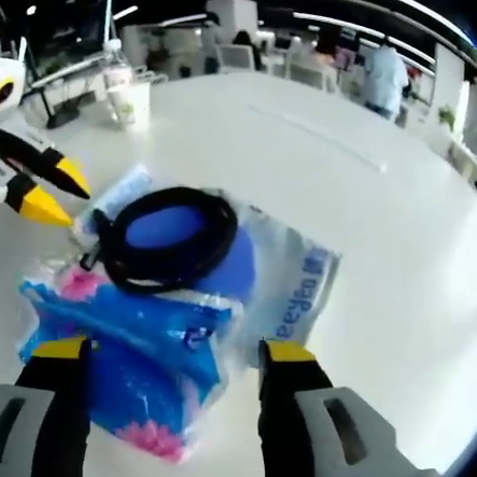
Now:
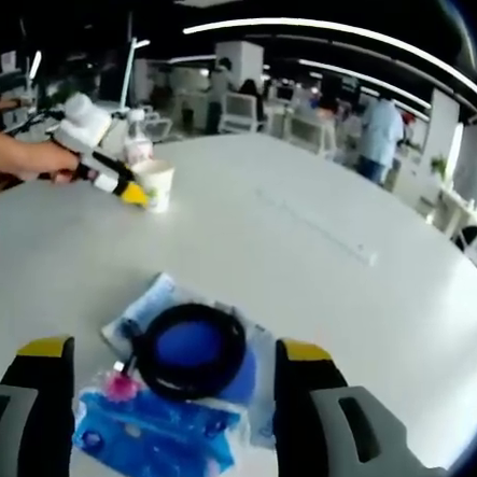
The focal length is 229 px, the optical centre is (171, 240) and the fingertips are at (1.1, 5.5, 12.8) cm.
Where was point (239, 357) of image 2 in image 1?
[229, 238]
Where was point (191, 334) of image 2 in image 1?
[168, 218]
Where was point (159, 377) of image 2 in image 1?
[129, 276]
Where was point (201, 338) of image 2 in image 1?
[180, 221]
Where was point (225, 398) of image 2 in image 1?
[212, 292]
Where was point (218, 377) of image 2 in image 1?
[200, 263]
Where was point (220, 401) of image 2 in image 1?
[204, 294]
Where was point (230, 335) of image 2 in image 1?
[218, 216]
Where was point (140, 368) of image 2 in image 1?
[104, 262]
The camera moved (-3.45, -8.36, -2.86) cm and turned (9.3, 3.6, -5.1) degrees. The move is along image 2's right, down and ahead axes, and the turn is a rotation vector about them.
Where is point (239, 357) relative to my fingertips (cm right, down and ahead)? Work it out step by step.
In image 1: (229, 238)
Lens distortion: too large to triangulate
Estimated depth ≈ 18.8 cm
Right of the camera ≈ 6.4 cm
Down from the camera ≈ 11.0 cm
Offset = (right, down, depth) − fingertips = (6.4, 11.0, 18.8) − (1.1, 5.5, 12.8) = (5.3, 5.5, 6.0) cm
Between the fingers? no
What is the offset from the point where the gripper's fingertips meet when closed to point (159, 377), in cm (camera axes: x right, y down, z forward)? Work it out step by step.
In image 1: (129, 276)
Lens distortion: too large to triangulate
Estimated depth ≈ 18.0 cm
Right of the camera ≈ -1.0 cm
Down from the camera ≈ 12.4 cm
Offset = (right, down, depth) − fingertips = (-1.0, 12.4, 18.0) − (1.1, 5.5, 12.8) = (-2.1, 6.9, 5.2) cm
Between the fingers? no
